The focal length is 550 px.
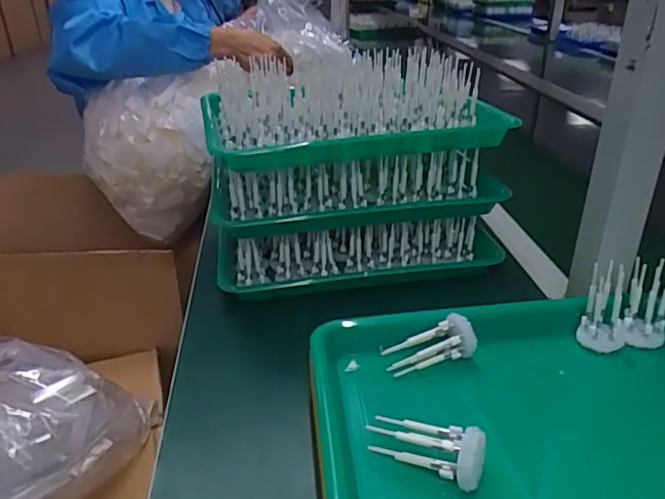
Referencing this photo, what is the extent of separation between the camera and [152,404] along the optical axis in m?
0.738

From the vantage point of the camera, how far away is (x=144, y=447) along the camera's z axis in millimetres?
715

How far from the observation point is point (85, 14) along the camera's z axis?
0.999 m

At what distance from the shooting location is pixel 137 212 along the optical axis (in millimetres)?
1035

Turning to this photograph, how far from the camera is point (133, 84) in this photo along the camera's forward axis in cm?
97.9

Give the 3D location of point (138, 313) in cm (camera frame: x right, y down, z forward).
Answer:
(-30.0, 9.9, 86.7)

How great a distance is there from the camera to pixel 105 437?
0.636m

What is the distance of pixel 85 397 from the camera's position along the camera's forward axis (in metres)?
0.624

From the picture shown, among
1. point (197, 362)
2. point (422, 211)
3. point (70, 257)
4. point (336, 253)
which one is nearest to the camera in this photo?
point (197, 362)

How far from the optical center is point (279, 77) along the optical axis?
0.670 metres

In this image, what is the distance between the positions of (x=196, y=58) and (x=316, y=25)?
287 mm

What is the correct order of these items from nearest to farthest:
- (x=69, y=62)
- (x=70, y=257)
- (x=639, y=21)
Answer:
(x=639, y=21) < (x=70, y=257) < (x=69, y=62)

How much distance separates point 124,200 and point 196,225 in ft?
0.458

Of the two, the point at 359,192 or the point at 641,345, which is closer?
the point at 641,345

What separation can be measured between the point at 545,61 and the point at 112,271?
223.2cm

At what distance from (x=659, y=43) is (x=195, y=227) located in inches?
31.85

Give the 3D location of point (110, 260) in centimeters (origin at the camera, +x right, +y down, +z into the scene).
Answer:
(-33.6, 1.7, 84.7)

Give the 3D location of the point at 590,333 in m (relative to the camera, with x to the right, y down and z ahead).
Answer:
(0.226, 0.073, 0.473)

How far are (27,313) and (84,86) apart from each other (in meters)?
0.409

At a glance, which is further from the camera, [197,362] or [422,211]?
[422,211]

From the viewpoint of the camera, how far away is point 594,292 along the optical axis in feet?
1.525

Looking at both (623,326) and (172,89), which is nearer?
(623,326)

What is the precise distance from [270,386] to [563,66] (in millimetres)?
2500
